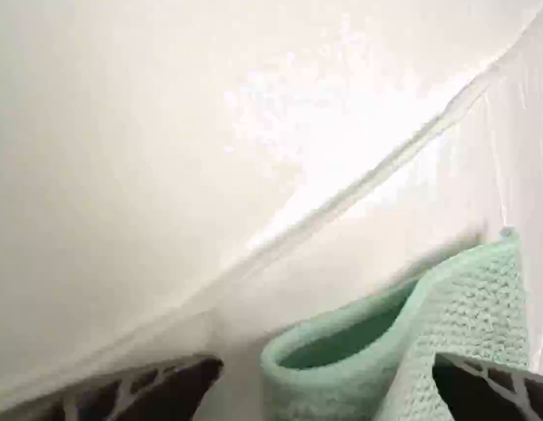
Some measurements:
Operator: How far from the camera would you say the spot at pixel [215, 155] is?
Robot: 4.1 inches.
Operator: How far from the camera would you say the spot at pixel [537, 50] is?
Robot: Looks like 11.5 inches.
Operator: Tell me how far into the scene the spot at pixel [145, 119] sits, measured from the camera.
Robot: Around 3.7 inches.
Operator: Which is at less depth: the spot at pixel [414, 307] or the spot at pixel [46, 78]?
Robot: Pretty sure it's the spot at pixel [46, 78].
Operator: How far away from the viewer does the spot at pixel [88, 80] sit?
Robot: Close to 3.4 inches.
